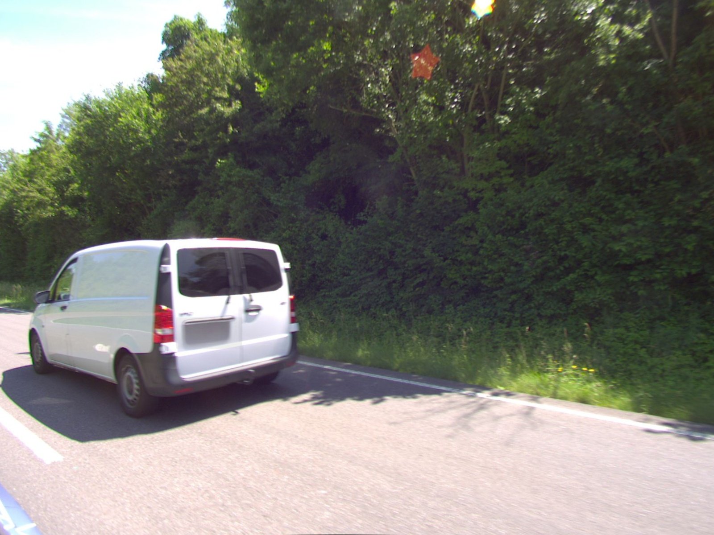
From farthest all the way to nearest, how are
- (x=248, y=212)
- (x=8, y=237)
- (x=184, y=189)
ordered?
(x=8, y=237) → (x=184, y=189) → (x=248, y=212)

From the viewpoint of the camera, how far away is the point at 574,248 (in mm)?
8968

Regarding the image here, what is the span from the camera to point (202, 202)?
18336 mm

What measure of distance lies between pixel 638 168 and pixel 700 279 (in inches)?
100

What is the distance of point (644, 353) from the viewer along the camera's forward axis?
25.7 feet

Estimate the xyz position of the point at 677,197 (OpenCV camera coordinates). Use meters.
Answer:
(5.91, -1.26, 8.41)

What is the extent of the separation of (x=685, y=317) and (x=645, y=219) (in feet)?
5.98

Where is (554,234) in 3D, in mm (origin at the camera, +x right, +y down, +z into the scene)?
(3993, -645, 9160)

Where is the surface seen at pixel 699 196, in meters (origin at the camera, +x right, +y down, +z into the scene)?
(5.90, -1.19, 7.87)

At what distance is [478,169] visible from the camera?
10.1 m

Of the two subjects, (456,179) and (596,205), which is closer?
(596,205)

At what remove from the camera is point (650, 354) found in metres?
7.86

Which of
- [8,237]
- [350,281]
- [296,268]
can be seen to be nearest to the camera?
[296,268]

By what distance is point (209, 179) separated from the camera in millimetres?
18148

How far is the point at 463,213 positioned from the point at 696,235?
4481 mm

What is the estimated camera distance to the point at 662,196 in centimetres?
827

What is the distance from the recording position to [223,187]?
1857 cm

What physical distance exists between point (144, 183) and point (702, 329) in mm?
21841

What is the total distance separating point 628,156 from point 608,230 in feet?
4.86

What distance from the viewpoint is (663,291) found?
8.25m

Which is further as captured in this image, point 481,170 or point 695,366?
point 481,170

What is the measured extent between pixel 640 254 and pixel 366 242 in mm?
6729

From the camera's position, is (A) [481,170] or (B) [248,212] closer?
(A) [481,170]
